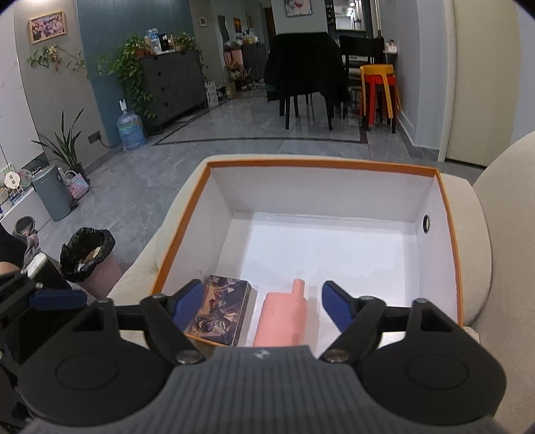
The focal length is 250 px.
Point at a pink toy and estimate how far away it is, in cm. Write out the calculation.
Pixel: (283, 317)
Edges: (261, 311), (306, 316)
Span in pixels = √((306 - 261)² + (316 - 311)²) = 45 px
Physical span ≈ 4.6 cm
Distance from the camera = focal length · physical span / span in pixels = 250 · 4.6 / 45 = 25.6 cm
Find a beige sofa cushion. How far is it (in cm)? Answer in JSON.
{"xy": [465, 207], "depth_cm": 30.4}
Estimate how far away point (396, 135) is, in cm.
179.3
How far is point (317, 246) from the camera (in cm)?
32.4
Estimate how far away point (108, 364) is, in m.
0.05
